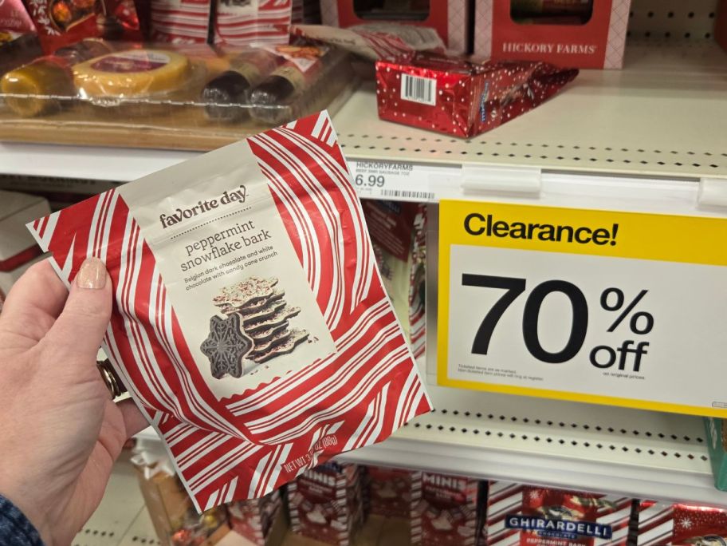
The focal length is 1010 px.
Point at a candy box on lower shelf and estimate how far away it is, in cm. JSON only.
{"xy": [462, 92], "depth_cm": 88.1}
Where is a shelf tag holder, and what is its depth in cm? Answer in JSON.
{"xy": [501, 180], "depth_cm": 85.1}
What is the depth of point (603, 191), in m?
0.84
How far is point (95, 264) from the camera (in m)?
0.80
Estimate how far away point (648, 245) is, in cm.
86.3
